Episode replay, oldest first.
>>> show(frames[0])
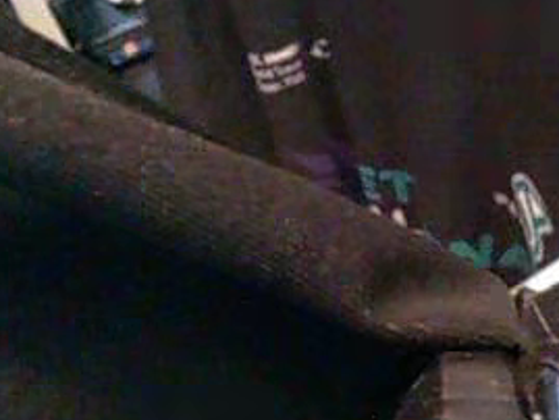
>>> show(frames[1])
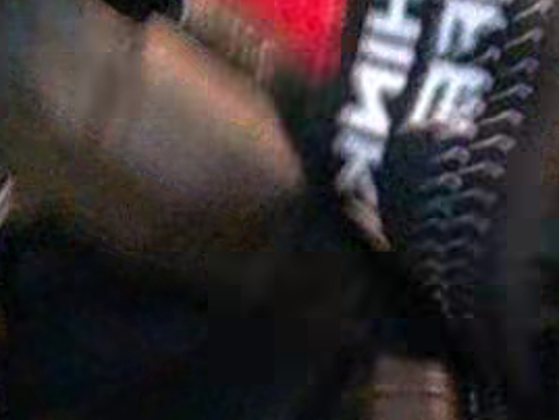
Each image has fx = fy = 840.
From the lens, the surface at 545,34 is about 0.07 meters away.
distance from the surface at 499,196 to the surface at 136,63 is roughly 0.04 meters
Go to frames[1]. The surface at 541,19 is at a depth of 0.07 meters.
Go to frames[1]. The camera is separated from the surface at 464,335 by 0.09 meters.
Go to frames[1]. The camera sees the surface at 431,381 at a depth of 0.08 meters.
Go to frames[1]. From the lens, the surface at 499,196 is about 0.08 meters away.
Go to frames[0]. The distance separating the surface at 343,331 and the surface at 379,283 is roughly 0.01 meters.
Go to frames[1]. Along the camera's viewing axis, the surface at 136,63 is 0.10 meters out.
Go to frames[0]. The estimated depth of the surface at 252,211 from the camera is 0.08 meters.
